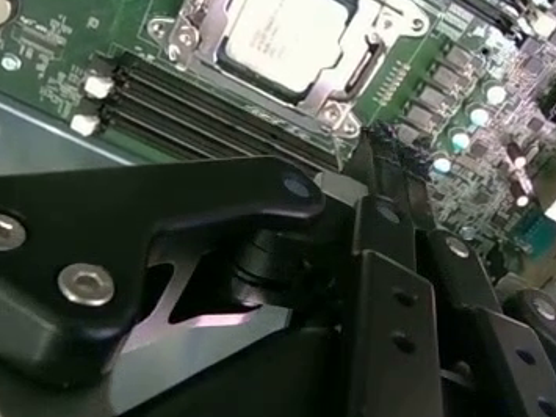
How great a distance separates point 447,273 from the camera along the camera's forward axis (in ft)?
0.36

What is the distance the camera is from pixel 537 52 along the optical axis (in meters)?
0.26

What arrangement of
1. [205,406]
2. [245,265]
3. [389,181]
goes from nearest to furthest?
[205,406] < [245,265] < [389,181]

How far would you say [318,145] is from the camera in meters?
0.29

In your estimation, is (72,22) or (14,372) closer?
(14,372)

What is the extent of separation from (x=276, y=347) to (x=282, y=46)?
0.646 ft

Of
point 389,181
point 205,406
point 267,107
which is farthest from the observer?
point 267,107

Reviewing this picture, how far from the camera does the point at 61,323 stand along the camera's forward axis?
68mm

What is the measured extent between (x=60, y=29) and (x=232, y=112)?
0.08 m

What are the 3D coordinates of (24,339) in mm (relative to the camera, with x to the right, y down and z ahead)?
(-27, 14, 69)

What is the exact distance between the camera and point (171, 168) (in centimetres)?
10.0

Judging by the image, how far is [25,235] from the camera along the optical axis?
0.251 ft

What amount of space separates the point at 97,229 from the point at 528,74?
232 millimetres

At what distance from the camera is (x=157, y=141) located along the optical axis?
0.970 ft

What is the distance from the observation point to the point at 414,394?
2.84 inches

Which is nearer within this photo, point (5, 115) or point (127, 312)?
point (127, 312)

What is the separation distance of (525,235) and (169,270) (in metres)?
0.25

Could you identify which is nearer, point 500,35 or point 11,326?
point 11,326

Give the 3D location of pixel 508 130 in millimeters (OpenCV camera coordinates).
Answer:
(106, -36, 279)

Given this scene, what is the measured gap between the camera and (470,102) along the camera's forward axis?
272 mm

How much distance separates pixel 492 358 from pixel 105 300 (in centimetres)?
5.3

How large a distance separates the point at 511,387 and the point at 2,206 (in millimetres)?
69

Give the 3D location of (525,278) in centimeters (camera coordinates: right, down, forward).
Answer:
(12.4, 3.5, 30.1)
